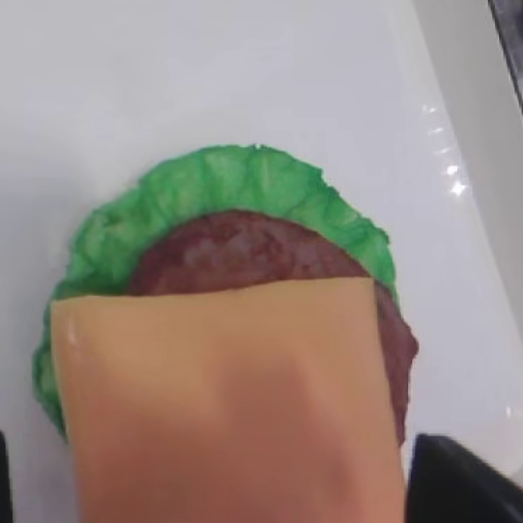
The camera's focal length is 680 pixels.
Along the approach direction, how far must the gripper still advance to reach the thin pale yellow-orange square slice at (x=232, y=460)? 1.8 centimetres.
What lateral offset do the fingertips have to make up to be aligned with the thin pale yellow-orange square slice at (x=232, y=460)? Right: 0.5 centimetres.
